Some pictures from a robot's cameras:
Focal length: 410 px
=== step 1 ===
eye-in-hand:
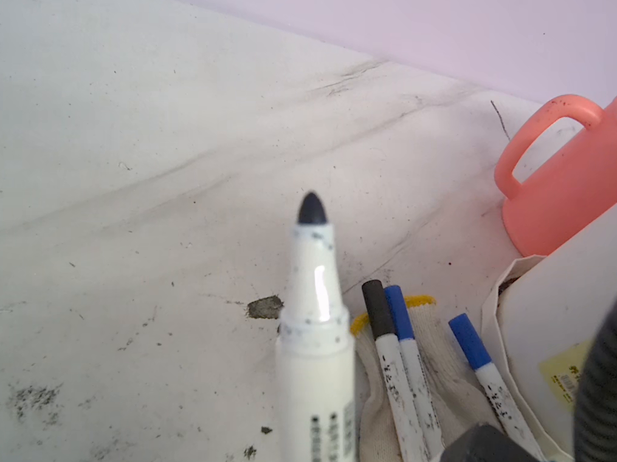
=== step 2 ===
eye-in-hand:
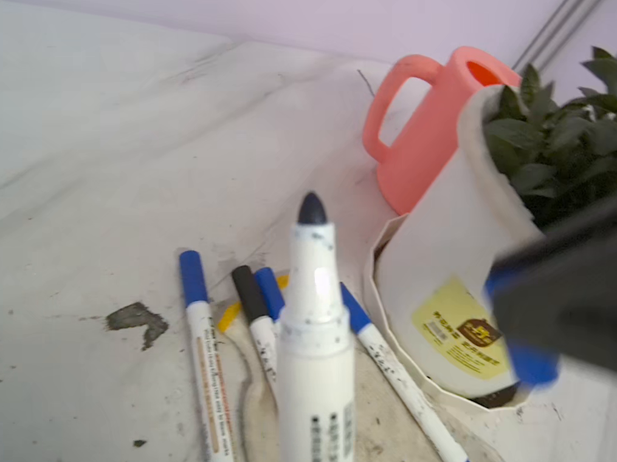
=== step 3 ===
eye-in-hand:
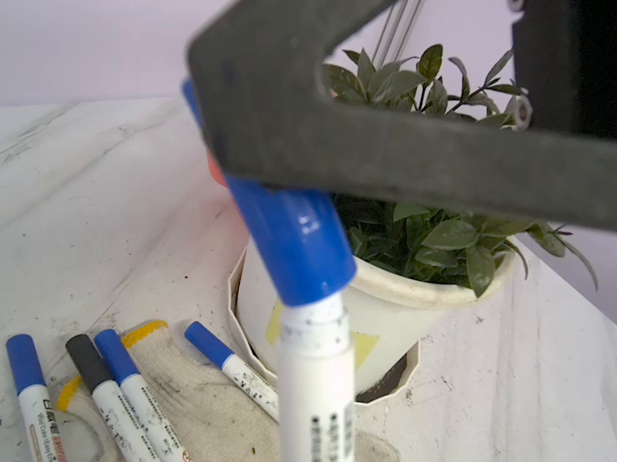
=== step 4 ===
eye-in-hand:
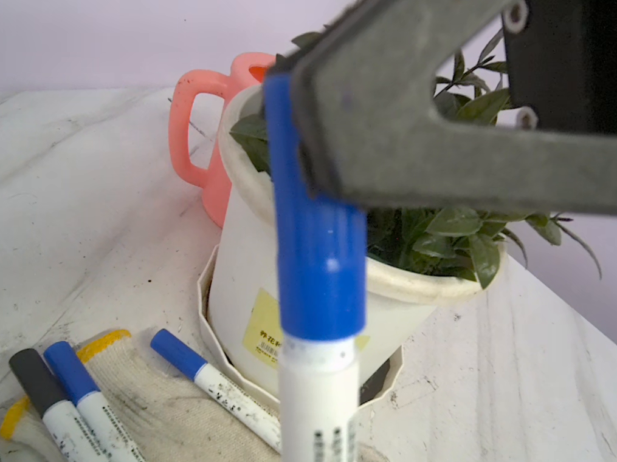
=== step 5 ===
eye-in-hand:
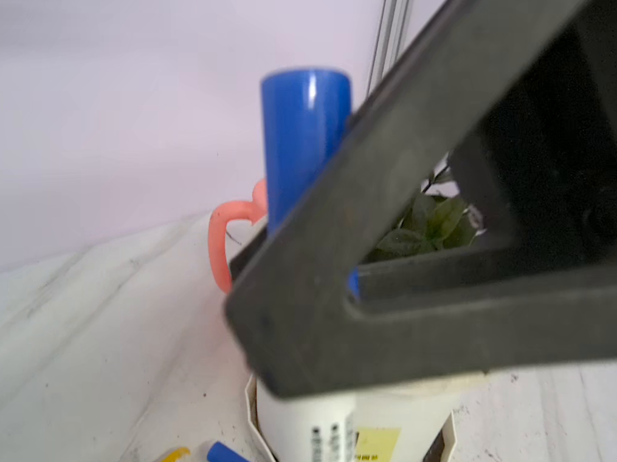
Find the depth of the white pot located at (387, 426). About 20.8 centimetres
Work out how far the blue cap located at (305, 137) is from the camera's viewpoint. About 5.3 centimetres
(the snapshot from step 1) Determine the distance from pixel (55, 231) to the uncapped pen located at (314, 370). About 21.2 centimetres
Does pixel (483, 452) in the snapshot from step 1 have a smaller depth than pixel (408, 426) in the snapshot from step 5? Yes
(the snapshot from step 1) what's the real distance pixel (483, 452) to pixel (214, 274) About 17.0 centimetres
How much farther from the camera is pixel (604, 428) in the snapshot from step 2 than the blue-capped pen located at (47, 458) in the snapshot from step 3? 12.4 centimetres
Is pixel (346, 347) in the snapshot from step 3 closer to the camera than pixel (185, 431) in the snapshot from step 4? Yes
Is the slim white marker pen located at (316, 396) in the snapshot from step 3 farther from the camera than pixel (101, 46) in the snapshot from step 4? No
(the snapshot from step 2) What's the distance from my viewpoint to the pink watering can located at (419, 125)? About 35.2 centimetres
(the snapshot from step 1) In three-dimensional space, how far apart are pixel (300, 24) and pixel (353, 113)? About 10.0 centimetres
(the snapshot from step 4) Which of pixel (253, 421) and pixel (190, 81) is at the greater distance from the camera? Pixel (190, 81)
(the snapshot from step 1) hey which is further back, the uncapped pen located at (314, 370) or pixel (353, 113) Pixel (353, 113)
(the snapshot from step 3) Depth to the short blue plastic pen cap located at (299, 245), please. About 6.0 centimetres
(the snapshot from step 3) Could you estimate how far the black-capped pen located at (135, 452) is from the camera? About 21.0 centimetres
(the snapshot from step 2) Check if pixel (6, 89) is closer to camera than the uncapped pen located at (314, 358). No
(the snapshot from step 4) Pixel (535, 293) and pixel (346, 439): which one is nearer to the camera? Pixel (346, 439)
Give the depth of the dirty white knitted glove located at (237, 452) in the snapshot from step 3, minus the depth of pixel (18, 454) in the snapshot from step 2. 5.9 centimetres
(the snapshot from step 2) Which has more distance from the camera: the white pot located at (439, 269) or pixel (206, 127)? Pixel (206, 127)
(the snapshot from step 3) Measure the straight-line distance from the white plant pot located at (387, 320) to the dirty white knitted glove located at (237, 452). About 11.9 centimetres
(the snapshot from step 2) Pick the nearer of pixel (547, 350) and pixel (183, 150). Pixel (547, 350)
